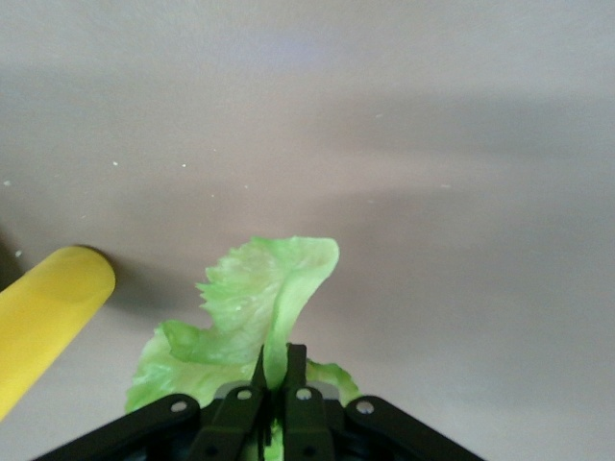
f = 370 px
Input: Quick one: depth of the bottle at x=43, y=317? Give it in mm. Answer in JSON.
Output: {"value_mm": 199}
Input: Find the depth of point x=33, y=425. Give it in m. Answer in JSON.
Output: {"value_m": 0.341}
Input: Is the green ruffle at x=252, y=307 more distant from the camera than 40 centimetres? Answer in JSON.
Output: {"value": false}
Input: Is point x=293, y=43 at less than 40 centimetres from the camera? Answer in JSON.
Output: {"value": true}
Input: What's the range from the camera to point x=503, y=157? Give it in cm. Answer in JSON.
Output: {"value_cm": 22.5}
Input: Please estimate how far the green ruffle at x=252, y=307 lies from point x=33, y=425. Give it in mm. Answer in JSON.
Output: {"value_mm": 324}
